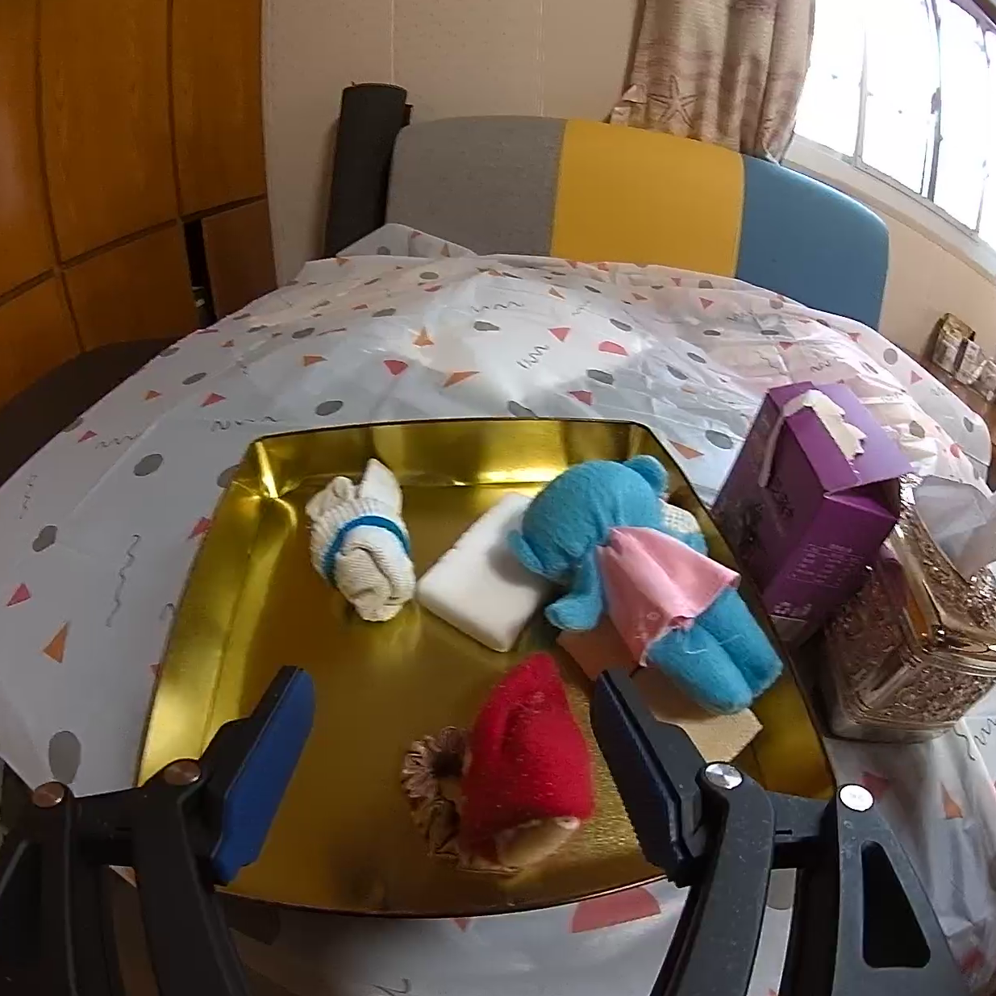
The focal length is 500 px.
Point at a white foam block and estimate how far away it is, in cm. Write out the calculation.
Position in the image: (482, 578)
Edge pixels: (457, 539), (544, 598)
Span in the image = sqrt((544 - 457)^2 + (598 - 539)^2) = 105 px
Physical span ≈ 5.8 cm
Distance = focal length * physical span / span in the image = 500 * 5.8 / 105 = 27.6 cm
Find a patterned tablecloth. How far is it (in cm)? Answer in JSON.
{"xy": [454, 356], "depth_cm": 48.7}
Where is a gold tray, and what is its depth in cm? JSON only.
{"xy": [212, 623], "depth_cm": 24.1}
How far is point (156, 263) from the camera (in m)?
0.886
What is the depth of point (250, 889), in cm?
16.0
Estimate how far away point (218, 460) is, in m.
0.389
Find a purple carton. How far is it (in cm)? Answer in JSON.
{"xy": [809, 502], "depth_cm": 19.0}
